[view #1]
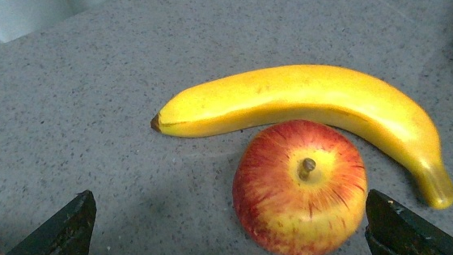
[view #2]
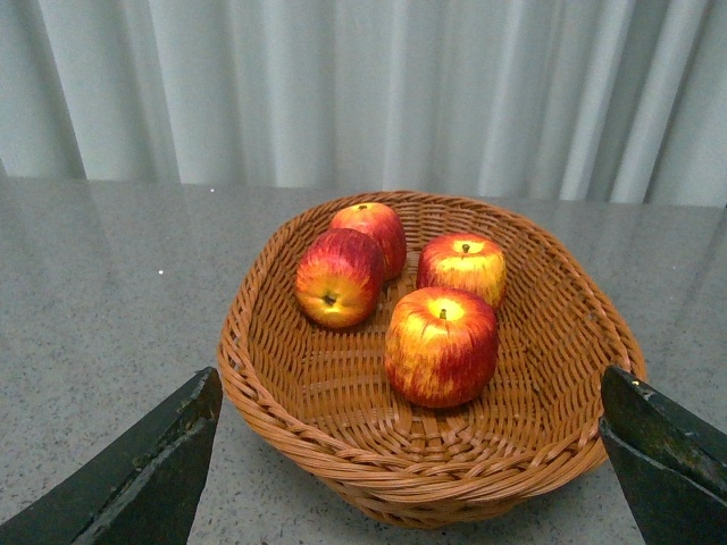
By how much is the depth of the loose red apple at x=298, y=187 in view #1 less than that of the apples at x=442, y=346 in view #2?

9 centimetres

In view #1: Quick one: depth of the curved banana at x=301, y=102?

21 centimetres

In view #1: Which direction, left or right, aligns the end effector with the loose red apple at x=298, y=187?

right

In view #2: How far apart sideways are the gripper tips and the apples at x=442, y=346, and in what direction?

right 3 centimetres

